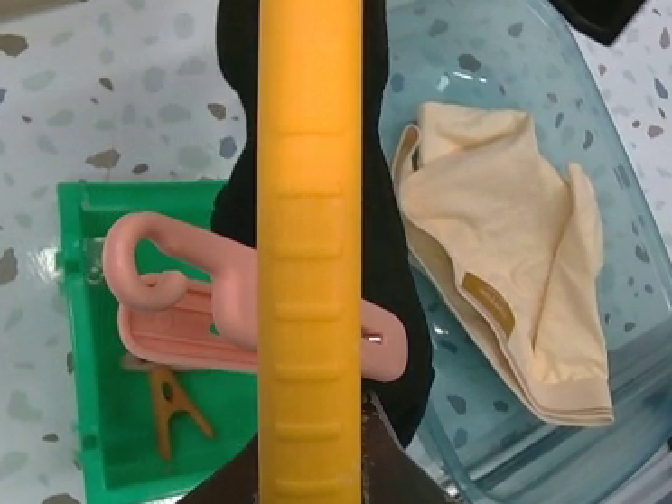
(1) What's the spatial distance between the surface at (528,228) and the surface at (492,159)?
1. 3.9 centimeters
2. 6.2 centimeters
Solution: 2
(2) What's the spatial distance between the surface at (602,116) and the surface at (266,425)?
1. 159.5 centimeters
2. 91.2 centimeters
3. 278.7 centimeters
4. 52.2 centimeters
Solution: 4
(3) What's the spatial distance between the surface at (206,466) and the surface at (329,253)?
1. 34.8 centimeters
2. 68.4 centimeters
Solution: 1
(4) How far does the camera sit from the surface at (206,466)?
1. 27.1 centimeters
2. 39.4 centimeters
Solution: 2
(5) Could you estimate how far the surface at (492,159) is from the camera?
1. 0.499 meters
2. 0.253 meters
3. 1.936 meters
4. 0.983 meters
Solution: 1
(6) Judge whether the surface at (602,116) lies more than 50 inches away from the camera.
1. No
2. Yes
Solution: 1
